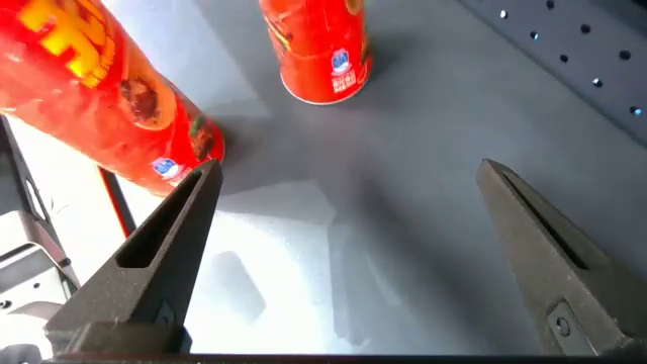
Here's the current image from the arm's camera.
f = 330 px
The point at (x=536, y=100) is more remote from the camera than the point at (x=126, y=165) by 4.9 cm.
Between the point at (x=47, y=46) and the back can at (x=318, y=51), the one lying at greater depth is the back can at (x=318, y=51).
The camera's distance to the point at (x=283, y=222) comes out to 21.4 cm.
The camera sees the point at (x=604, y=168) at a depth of 20.0 cm.
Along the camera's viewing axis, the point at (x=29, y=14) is 10.4 cm out.
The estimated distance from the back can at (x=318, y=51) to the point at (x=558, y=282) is 16.2 cm.
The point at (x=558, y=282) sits 7.8 cm from the camera.
